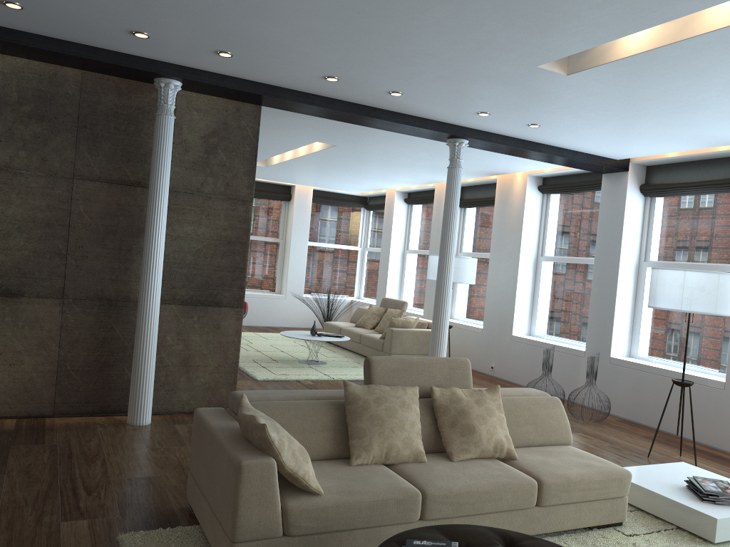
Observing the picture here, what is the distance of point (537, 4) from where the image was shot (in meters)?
3.39

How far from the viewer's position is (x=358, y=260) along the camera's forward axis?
565 inches

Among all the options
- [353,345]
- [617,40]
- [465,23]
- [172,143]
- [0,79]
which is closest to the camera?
[465,23]

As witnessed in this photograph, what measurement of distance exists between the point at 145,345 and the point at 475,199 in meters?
6.75

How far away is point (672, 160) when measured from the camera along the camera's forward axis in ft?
23.5

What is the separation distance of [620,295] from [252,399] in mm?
5403

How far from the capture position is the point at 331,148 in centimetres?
840

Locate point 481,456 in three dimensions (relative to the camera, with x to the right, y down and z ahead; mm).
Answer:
(715, 1121, 3876)

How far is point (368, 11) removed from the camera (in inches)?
146

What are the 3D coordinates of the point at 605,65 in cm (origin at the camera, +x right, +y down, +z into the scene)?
(162, -140, 425)

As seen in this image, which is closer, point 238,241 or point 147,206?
point 147,206

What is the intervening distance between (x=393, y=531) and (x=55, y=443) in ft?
9.19

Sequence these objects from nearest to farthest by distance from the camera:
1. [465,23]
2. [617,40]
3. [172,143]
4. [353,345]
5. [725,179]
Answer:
1. [465,23]
2. [617,40]
3. [172,143]
4. [725,179]
5. [353,345]

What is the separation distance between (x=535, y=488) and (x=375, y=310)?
7386 mm

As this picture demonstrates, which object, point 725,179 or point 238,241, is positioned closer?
point 238,241

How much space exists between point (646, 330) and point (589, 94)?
3.67m

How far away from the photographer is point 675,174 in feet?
23.8

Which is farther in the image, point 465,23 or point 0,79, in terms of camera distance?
point 0,79

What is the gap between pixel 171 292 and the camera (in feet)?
18.5

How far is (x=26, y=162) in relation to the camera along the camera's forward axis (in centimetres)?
508

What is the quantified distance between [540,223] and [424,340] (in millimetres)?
2426

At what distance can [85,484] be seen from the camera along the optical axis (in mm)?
3921

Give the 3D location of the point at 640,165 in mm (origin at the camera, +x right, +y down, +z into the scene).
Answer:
(3303, -1295, 7578)
